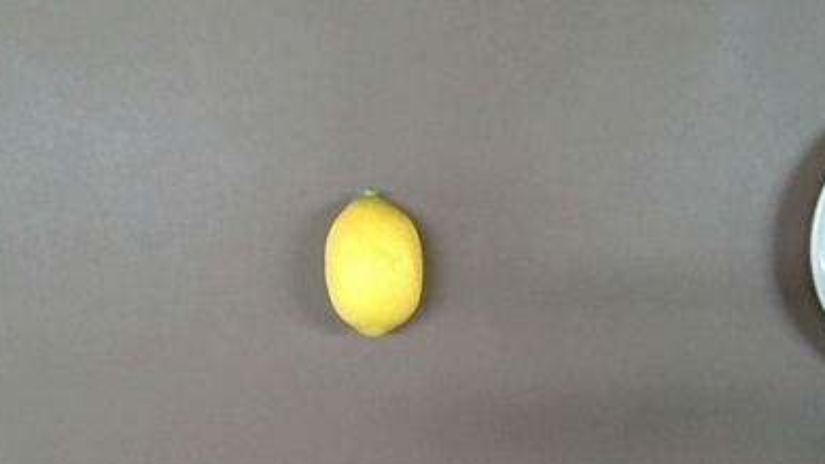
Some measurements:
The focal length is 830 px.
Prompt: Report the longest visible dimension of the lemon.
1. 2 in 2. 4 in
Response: 2

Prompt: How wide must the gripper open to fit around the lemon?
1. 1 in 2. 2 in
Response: 2

